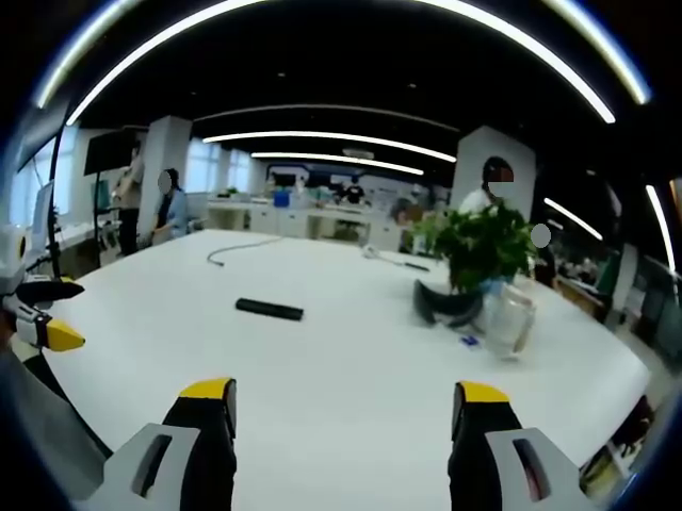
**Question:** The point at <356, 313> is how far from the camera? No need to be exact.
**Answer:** The depth is 0.50 m.

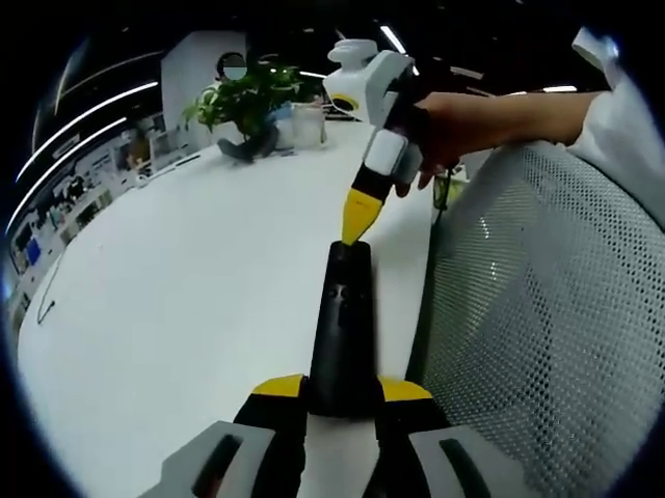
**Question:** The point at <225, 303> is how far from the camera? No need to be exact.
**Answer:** The depth is 0.17 m.

